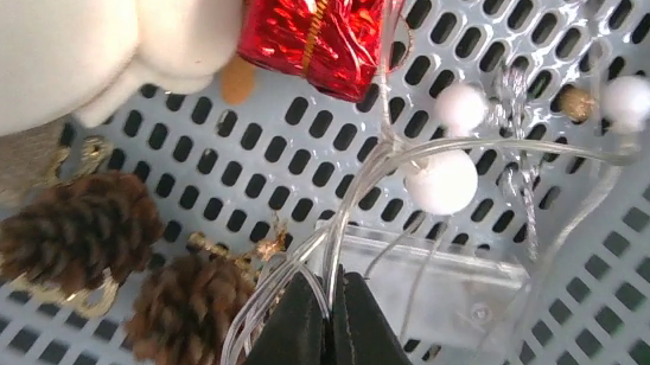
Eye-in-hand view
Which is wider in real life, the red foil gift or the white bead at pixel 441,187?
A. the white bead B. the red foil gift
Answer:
B.
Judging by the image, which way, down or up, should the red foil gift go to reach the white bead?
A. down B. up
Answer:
A.
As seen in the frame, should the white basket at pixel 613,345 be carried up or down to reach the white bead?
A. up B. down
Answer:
A.
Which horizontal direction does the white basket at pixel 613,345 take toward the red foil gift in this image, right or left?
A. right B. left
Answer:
B.
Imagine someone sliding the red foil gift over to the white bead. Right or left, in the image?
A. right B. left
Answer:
A.
